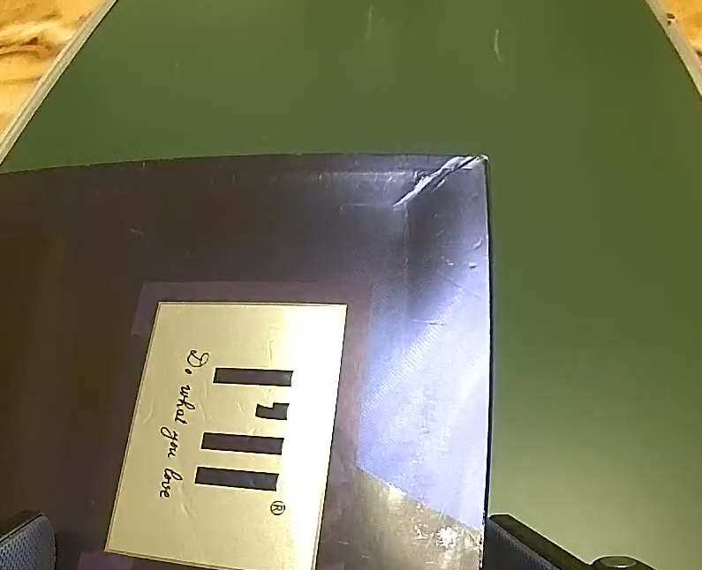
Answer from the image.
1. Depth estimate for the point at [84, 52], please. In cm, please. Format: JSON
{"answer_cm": 57.0}
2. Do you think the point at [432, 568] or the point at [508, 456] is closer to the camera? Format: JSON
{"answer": "point at [432, 568]"}
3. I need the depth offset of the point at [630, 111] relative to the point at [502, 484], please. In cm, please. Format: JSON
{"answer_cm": 17.2}
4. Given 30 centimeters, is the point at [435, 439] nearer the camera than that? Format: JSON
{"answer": true}
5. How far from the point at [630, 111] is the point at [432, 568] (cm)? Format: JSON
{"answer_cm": 42.7}
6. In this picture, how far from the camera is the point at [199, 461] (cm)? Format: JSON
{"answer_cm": 13.1}
